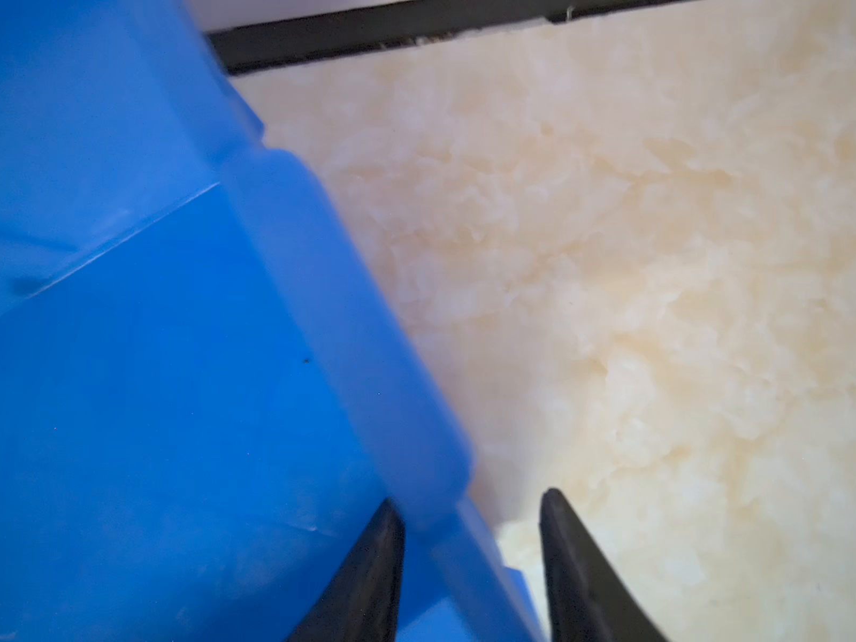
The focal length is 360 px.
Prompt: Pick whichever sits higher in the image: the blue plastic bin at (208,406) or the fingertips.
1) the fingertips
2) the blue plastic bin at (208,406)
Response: 2)

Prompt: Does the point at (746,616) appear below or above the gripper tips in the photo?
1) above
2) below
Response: 2)

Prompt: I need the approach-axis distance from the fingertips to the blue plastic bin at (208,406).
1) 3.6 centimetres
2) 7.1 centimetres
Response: 2)

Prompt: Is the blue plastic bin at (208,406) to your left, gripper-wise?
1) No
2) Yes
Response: 2)

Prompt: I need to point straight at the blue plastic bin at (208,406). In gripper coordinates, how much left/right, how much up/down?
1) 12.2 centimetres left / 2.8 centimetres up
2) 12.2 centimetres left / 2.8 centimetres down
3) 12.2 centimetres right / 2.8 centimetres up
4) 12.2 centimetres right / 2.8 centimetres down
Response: 2)

